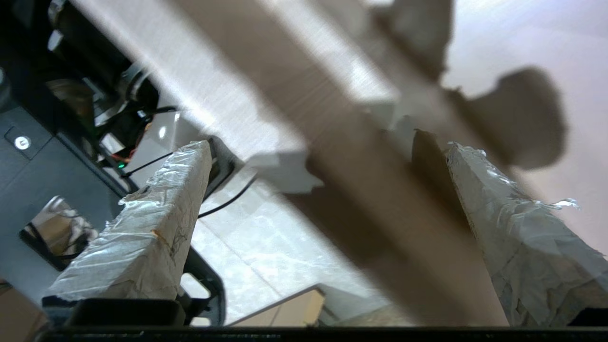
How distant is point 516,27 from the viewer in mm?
226

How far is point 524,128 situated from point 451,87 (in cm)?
6.9

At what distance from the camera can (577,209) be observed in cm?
26.3

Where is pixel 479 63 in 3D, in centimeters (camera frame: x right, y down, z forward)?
(14.1, -8.8, 24.6)

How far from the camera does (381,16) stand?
0.255m

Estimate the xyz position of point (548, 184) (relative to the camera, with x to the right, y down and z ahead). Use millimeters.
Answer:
(212, 10, 264)

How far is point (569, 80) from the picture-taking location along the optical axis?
22.6 cm

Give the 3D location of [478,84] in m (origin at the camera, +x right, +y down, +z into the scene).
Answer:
(0.144, -0.073, 0.253)

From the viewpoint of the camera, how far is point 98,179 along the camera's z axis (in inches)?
11.10

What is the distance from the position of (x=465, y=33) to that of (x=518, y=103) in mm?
72

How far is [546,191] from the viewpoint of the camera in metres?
0.267

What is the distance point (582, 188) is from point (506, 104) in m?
0.097

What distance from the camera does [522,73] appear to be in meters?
0.237

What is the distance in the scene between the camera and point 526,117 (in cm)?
24.9

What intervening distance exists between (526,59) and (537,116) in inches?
1.86

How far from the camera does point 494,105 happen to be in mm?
254
